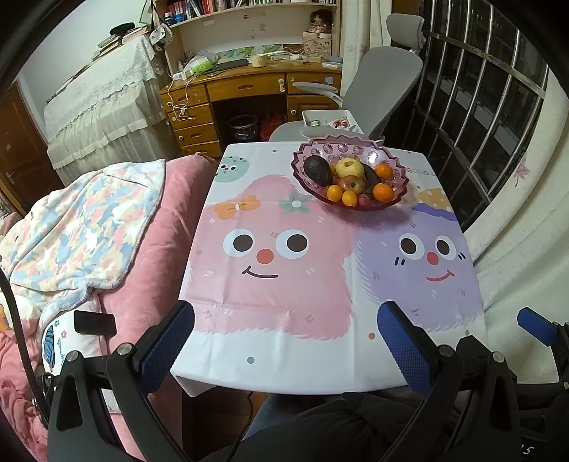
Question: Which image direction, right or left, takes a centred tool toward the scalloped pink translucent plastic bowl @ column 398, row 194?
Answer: right

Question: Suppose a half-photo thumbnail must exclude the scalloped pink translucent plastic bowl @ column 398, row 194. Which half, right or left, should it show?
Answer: left

